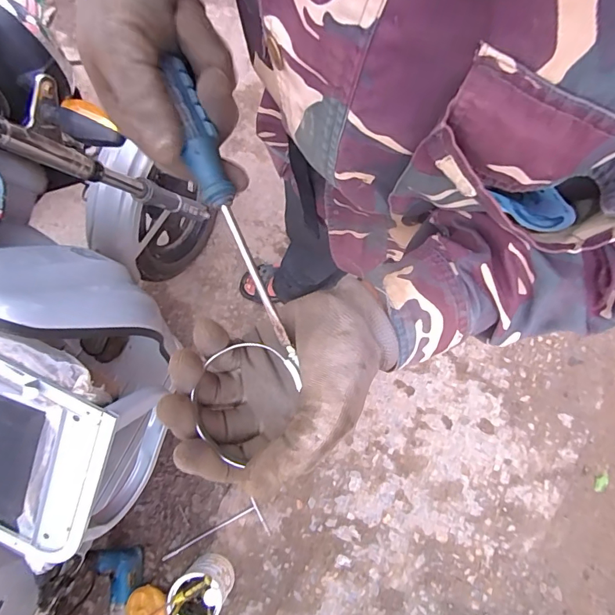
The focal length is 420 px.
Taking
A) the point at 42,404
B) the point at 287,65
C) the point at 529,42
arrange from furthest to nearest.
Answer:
1. the point at 42,404
2. the point at 287,65
3. the point at 529,42

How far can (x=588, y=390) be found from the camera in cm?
120.3

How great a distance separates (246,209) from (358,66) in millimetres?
1244

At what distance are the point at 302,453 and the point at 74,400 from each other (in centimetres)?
45.9

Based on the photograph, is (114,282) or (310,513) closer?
(114,282)

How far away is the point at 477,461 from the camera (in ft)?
3.801

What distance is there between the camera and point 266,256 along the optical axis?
1.367m

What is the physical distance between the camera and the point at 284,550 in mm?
1113

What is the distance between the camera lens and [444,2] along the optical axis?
0.162 m

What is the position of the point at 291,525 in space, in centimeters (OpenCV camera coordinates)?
(-4.3, 60.9, 113.2)

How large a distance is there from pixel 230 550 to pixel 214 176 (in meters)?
1.142

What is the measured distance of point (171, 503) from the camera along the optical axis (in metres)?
1.169

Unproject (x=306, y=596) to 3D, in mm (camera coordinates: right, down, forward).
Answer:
(-2, 777, 1073)

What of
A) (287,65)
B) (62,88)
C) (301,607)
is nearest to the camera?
(287,65)

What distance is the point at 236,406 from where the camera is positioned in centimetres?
29.1

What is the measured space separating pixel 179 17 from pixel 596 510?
4.675 feet

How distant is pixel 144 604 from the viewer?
38.47 inches

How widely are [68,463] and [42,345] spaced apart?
16.8 centimetres

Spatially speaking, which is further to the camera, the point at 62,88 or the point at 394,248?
the point at 62,88

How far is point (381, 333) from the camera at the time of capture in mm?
266

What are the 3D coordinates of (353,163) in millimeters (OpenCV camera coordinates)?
(29, -87, 268)

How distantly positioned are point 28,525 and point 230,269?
85.5 cm

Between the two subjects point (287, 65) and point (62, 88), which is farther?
point (62, 88)
